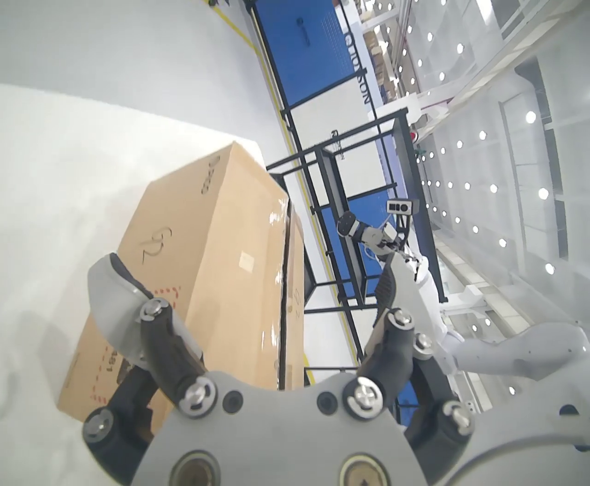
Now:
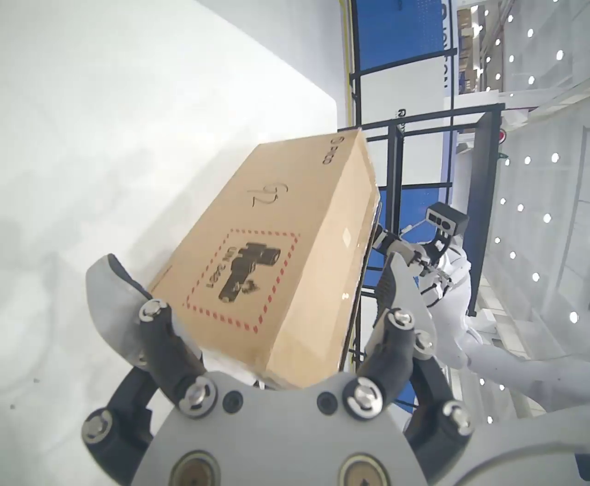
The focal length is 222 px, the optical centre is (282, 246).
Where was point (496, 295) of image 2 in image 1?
[474, 270]
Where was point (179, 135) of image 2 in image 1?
[72, 222]
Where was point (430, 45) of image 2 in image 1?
[344, 70]
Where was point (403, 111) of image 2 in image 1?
[335, 132]
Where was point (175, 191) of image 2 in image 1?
[76, 277]
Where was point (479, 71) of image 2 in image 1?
[395, 80]
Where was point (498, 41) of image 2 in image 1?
[404, 51]
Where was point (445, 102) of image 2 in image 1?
[369, 115]
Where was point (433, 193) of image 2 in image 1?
[383, 196]
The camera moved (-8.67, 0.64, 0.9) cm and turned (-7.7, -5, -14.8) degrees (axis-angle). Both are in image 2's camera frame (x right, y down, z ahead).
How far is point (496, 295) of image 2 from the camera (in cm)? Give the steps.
In image 1: (474, 270)
Lens distortion: too large to triangulate
Depth by eye ≈ 435.0 cm
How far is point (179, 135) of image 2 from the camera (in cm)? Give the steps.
In image 1: (72, 222)
Lens distortion: too large to triangulate
Depth by eye ≈ 24.2 cm
